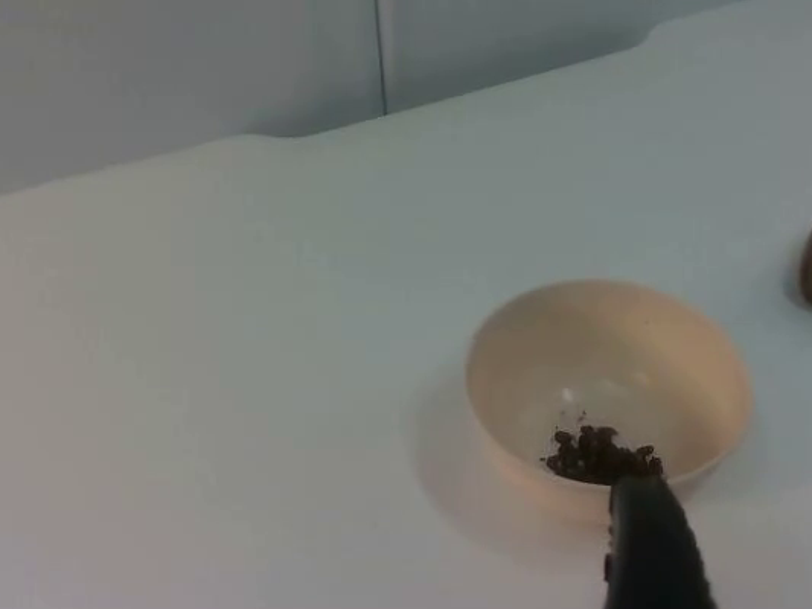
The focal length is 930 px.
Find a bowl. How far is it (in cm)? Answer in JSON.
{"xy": [601, 353], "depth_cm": 54.7}
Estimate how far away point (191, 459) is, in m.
0.52
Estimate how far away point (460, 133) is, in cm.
77.9
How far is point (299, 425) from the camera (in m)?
0.54
